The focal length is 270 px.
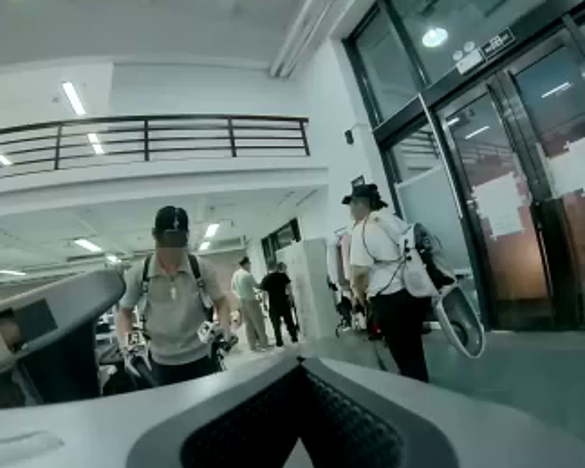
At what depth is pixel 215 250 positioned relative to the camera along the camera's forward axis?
5450mm

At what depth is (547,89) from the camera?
1.41 m

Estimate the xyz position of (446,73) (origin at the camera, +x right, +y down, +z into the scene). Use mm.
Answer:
(1456, -1534, 2129)

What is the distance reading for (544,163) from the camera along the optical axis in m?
1.58

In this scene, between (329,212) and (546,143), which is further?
(329,212)

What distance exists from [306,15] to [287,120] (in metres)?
1.54

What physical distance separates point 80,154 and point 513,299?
196.09 inches

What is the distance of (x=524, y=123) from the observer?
5.423 ft

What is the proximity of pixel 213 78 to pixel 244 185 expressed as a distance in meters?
1.88

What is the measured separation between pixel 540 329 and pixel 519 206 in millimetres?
1072

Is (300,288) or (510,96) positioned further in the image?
(300,288)

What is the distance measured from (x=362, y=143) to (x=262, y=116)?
1.62 meters

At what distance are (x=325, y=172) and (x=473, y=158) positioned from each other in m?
2.14

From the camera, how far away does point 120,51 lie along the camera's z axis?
9.944 feet

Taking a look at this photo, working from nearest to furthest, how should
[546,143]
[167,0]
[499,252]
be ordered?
[546,143], [499,252], [167,0]

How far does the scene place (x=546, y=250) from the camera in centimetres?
166.2

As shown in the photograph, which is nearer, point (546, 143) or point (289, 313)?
point (546, 143)

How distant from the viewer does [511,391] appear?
1.21 m

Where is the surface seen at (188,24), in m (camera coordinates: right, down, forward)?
(-1.580, -3.084, 3.319)

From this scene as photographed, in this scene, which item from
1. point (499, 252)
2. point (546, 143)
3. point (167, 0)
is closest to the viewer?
point (546, 143)

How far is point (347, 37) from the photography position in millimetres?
3307

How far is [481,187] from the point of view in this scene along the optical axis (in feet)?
6.98

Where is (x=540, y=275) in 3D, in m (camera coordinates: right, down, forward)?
(2.012, 0.354, 1.718)
